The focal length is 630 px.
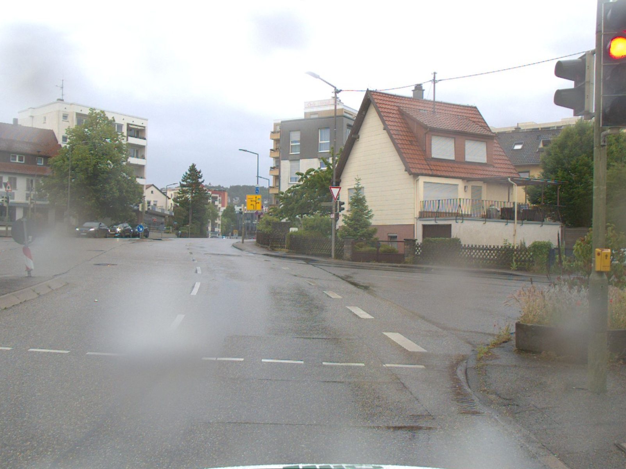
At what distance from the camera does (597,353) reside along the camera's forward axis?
19.3ft

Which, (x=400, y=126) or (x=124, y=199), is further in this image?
(x=124, y=199)

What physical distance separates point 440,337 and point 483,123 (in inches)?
1273

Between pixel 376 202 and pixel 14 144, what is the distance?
5736 cm

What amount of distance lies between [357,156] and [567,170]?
45.7 feet

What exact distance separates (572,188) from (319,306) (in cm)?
3246

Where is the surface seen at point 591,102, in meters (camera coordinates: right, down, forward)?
(2.60, -1.18, 5.94)

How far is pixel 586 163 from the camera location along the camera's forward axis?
39790mm

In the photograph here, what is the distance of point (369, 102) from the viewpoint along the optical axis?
120 feet

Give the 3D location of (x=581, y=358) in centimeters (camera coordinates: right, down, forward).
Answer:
(291, 128, 690)

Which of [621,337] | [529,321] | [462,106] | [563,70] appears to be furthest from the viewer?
[462,106]

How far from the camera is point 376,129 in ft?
118

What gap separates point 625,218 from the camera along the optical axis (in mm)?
30504

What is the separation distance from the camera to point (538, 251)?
25509 mm

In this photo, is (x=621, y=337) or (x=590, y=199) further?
(x=590, y=199)

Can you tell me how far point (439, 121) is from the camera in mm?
35562

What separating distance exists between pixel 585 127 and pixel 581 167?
3.21 metres

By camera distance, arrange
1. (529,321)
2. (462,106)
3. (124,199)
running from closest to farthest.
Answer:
1. (529,321)
2. (462,106)
3. (124,199)

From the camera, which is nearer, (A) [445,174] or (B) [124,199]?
(A) [445,174]

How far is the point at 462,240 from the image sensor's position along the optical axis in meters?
30.4

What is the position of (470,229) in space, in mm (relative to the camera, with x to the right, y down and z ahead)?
(7628, -232, 30768)

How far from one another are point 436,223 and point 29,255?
21788 mm

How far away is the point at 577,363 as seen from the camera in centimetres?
691
